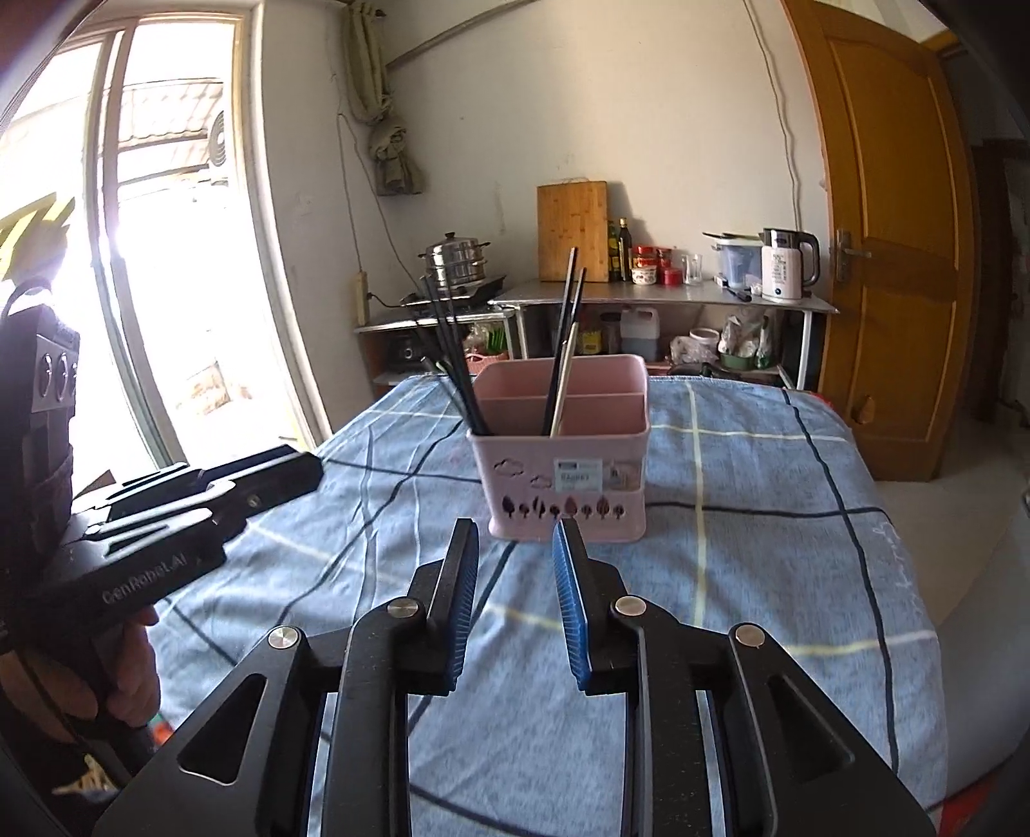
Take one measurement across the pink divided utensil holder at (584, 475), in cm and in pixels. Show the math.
Physical span ≈ 13.8 cm
Edge pixels: (473, 448), (646, 448)
Apparent span = 646 - 473 = 173 px
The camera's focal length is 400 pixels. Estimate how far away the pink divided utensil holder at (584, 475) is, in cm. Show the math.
Distance from the camera = focal length × physical span / apparent span = 400 × 13.8 / 173 = 31.9 cm
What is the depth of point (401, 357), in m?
1.709
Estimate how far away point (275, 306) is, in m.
1.279
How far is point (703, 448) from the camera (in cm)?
43.6
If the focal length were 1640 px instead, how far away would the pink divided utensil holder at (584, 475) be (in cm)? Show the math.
Distance from the camera = focal length × physical span / apparent span = 1640 × 13.8 / 173 = 130.8 cm
